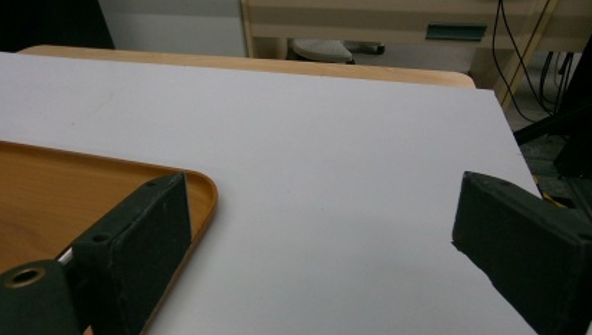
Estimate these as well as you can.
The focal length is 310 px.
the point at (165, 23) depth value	1476 mm
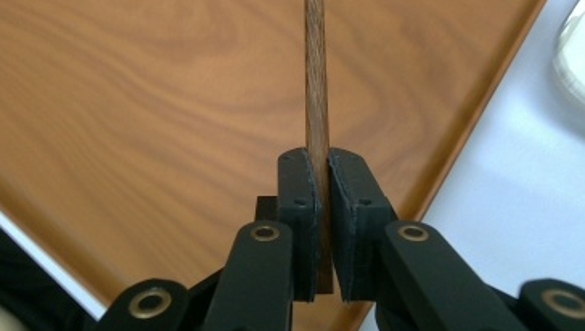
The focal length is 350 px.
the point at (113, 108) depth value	186 mm
